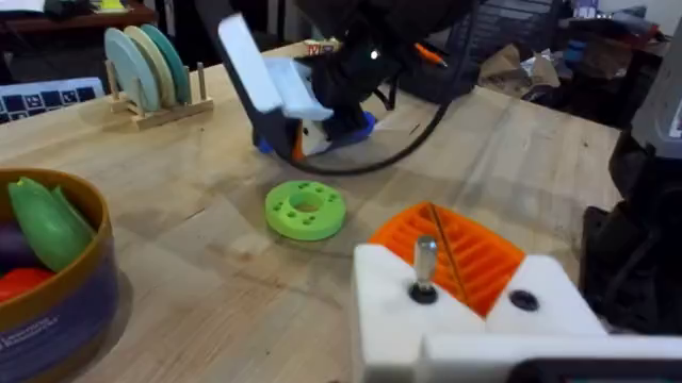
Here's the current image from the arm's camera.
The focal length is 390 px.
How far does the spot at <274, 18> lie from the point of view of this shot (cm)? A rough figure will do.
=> ~281 cm.
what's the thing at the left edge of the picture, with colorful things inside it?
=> a round tub
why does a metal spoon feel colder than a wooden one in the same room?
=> metal conducts heat away from your hand faster than wood does.
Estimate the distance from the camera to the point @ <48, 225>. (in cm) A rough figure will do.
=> ~26 cm.
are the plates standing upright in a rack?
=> yes, they are
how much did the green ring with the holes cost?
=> i can't tell its price from the photo.
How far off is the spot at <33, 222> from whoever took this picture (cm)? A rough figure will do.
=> ~26 cm.
